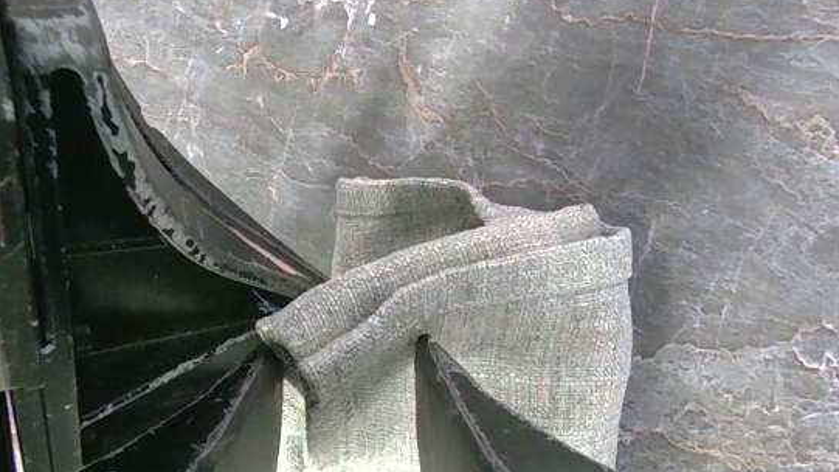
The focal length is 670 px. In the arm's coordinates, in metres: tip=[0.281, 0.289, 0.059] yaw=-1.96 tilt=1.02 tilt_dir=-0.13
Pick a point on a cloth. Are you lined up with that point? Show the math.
Cloth: at (470, 270)
Going straight down, the gripper lands at: (347, 355)
Error right in the picture ≈ 0.027 m
Error up in the picture ≈ 0.019 m
Picture right, in the arm's axes = (cos(yaw), sin(yaw)) = (cos(-1.96), sin(-1.96)) = (-0.379, -0.925)
Picture up, in the arm's axes = (-sin(yaw), cos(yaw)) = (0.925, -0.379)
Move = error right × picture right + error up × picture up = 0.027 × (-0.379, -0.925) + 0.019 × (0.925, -0.379) = (0.007, -0.032) m
New position = tip + move = (0.281, 0.289) + (0.007, -0.032) = (0.288, 0.257) m
Distance to move = √(0.007² + (-0.032)²) = 0.033 m
Lined up (within 0.02 m)? 0.033 ≥ 0.02, so no
